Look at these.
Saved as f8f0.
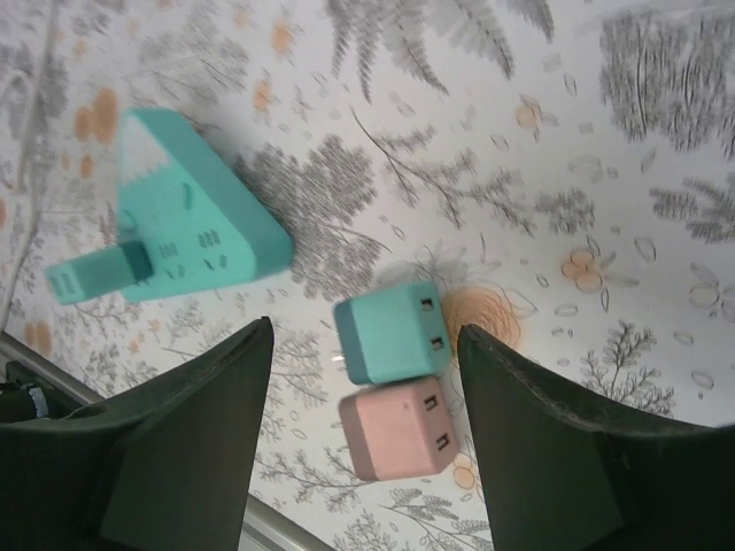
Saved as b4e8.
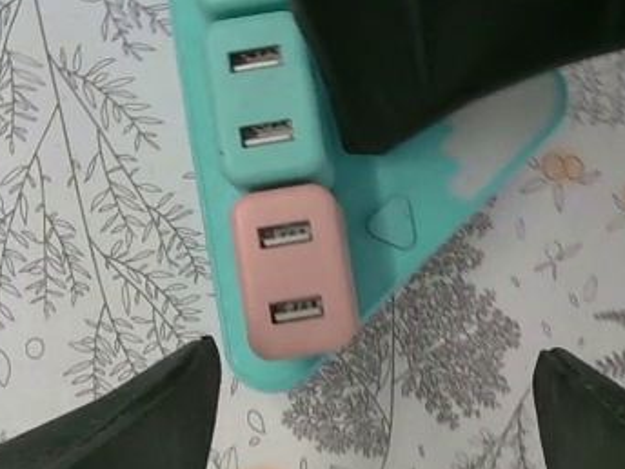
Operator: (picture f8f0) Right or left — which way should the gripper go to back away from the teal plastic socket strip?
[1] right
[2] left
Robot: [1]
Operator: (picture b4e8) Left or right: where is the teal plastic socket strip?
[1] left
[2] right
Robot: [2]
